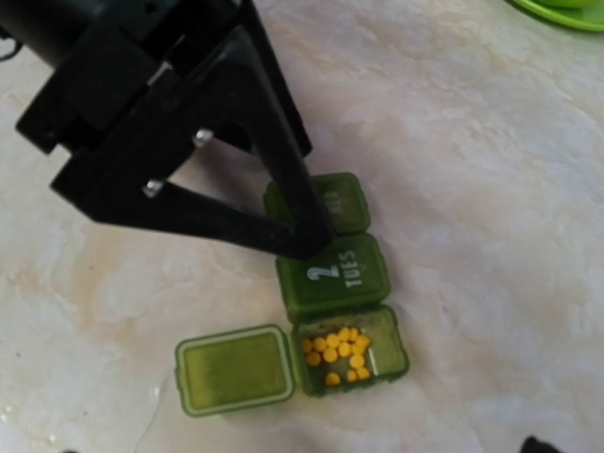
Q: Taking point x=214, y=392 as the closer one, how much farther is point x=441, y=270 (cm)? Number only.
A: 5.0
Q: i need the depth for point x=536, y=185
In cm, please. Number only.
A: 24.1
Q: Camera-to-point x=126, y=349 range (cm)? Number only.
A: 18.6
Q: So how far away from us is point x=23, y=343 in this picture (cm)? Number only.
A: 18.2
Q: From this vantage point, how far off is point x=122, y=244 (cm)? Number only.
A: 20.8
